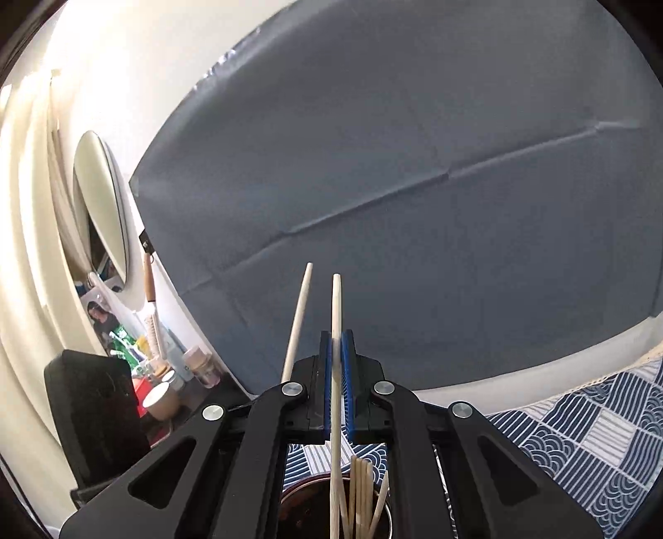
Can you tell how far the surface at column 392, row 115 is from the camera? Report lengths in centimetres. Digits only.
22.4
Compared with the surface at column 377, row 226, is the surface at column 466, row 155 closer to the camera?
Yes
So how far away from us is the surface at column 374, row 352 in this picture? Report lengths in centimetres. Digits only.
37.1
